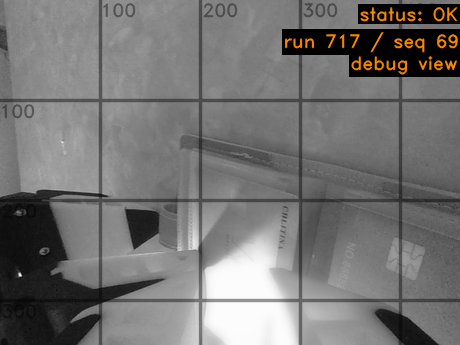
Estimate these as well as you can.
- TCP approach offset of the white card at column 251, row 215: 2.7 cm
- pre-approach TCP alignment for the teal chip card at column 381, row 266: Right 4.4 cm, up 1.0 cm
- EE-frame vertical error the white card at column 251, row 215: Up 0.9 cm
